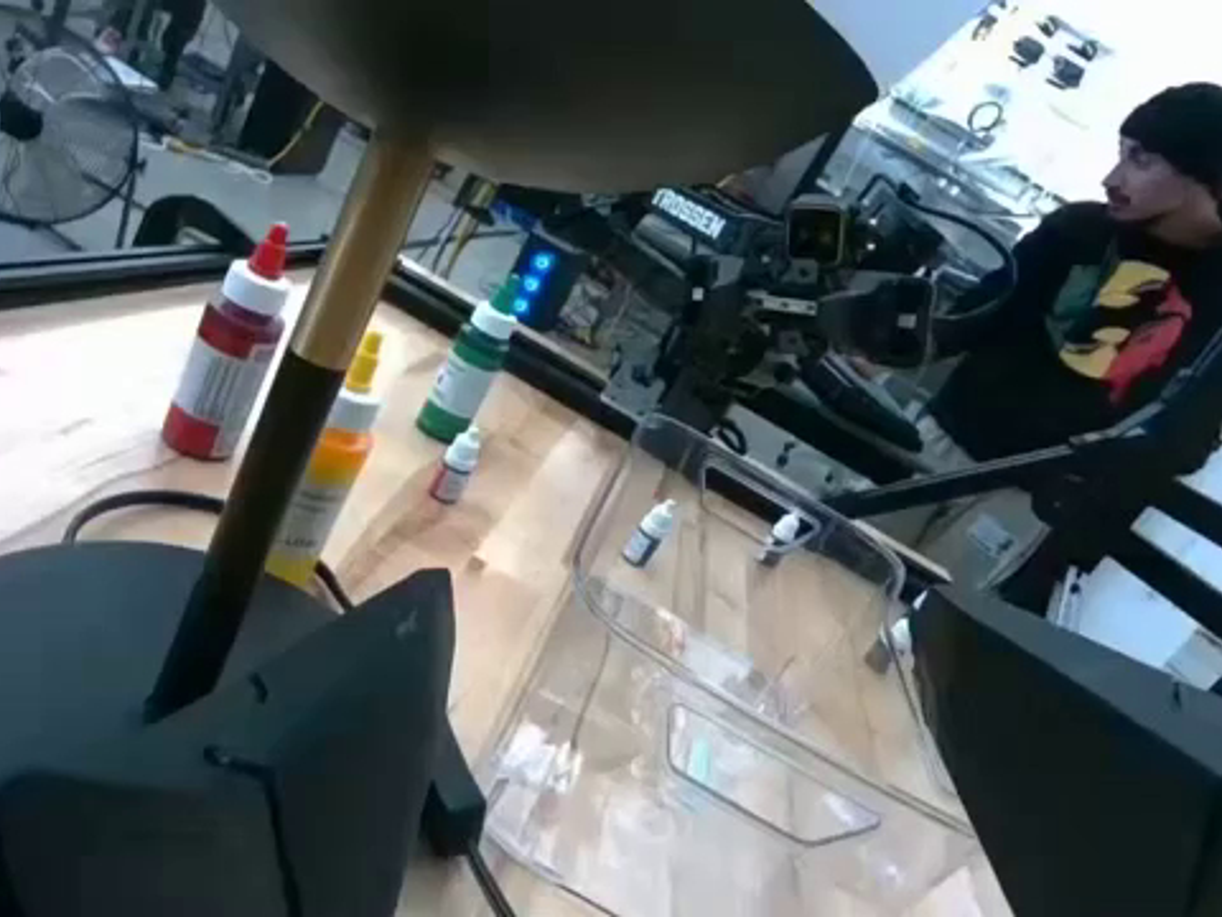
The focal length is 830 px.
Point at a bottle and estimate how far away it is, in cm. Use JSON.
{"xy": [240, 327], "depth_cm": 39.3}
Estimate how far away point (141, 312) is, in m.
0.53
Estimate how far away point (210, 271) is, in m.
0.62
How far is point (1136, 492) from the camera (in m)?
0.72
